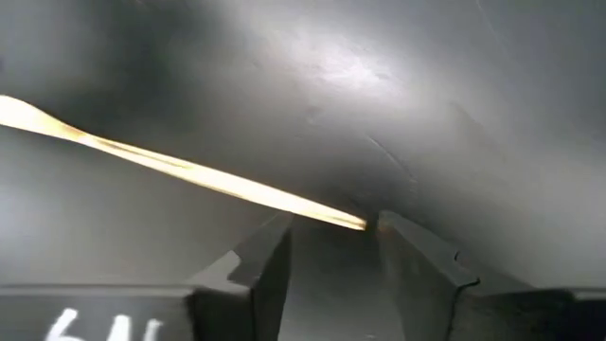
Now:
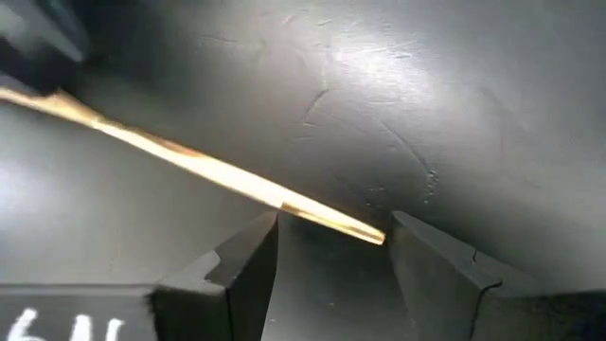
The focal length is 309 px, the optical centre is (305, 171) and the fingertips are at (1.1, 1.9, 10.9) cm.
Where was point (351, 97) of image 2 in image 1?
[339, 113]
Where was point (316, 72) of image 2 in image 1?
[308, 92]
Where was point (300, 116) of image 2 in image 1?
[291, 130]
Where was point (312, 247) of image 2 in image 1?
[309, 242]
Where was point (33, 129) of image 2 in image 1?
[28, 149]
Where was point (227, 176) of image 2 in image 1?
[226, 183]
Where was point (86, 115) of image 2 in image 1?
[72, 132]
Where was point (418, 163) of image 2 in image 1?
[400, 168]
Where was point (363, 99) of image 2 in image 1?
[349, 115]
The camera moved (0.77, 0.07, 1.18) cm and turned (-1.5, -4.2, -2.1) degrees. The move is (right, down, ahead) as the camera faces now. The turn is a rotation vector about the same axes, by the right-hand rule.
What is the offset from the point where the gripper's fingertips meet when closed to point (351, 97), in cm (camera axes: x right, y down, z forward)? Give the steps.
In image 1: (339, 113)
Lens distortion: small
With the camera's turn undone = (339, 113) rotated by (1.5, 4.2, 2.1) degrees = (365, 106)
Parallax in x = 365 - 351 = 14 px
Pixels from centre = 365 - 305 = 60 px
Depth = (focal length * move right - pixels from centre * move ahead) / parallax = (309 * 0.77 - 60 * 1.18) / 14 = (237.93 - 70.8) / 14 = 167.13 / 14 = 11.9 cm
Right of the camera = (x - centre x) * depth / focal length = (351 - 305) * 11.9 / 309 = 1.8 cm
Down from the camera = (y - centre y) * depth / focal length = (97 - 171) * 11.9 / 309 = -2.8 cm
From the fingertips = (right, down, depth) - fingertips = (1.8, -2.8, 11.9) - (1.1, 1.9, 10.9) = (0.7, -4.7, 1.0) cm
Between the fingers? no
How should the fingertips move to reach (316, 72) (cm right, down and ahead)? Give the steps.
In image 1: (308, 92)
Lens distortion: small
With the camera's turn undone = (308, 92) rotated by (1.5, 4.2, 2.1) degrees = (334, 84)
Parallax in x = 334 - 316 = 18 px
Pixels from centre = 334 - 305 = 29 px
Depth = (focal length * move right - pixels from centre * move ahead) / parallax = (309 * 0.77 - 29 * 1.18) / 18 = (237.93 - 34.22) / 18 = 203.71 / 18 = 11.3 cm
Right of the camera = (x - centre x) * depth / focal length = (316 - 305) * 11.3 / 309 = 0.4 cm
Down from the camera = (y - centre y) * depth / focal length = (72 - 171) * 11.3 / 309 = -3.6 cm
From the fingertips = (right, down, depth) - fingertips = (0.4, -3.6, 11.3) - (1.1, 1.9, 10.9) = (-0.7, -5.5, 0.4) cm
Between the fingers? no
